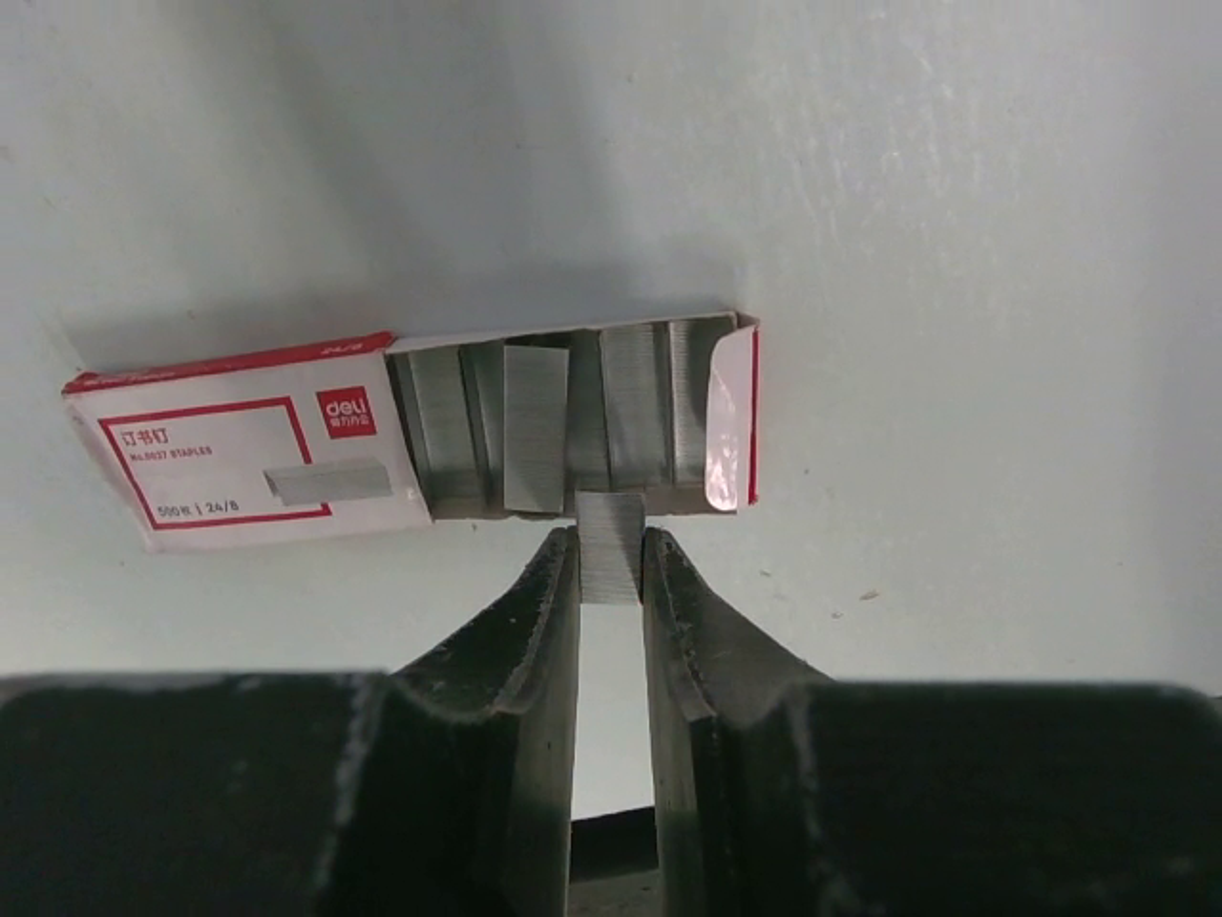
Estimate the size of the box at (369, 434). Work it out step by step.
True span ~ 13.6 cm
Endpoints: (93, 455), (755, 407)
Span in the image = sqrt((755 - 93)**2 + (455 - 407)**2) = 664 px
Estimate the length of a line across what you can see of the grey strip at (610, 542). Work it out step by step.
True span ~ 2.2 cm
Endpoints: (610, 493), (610, 602)
Span in the image = 602 - 493 = 109 px
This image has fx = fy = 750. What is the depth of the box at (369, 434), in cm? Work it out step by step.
Depth = focal length * true span / span in the image = 750 * 13.6 / 664 = 15.4 cm
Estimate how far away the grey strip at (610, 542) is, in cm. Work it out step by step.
Depth = focal length * true span / span in the image = 750 * 2.2 / 109 = 15.1 cm
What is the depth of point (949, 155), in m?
0.128
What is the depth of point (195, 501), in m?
0.157
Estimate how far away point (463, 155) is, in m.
0.133
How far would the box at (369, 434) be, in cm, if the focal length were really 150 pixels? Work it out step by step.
Depth = focal length * true span / span in the image = 150 * 13.6 / 664 = 3.1 cm
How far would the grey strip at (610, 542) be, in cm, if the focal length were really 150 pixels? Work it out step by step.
Depth = focal length * true span / span in the image = 150 * 2.2 / 109 = 3.0 cm
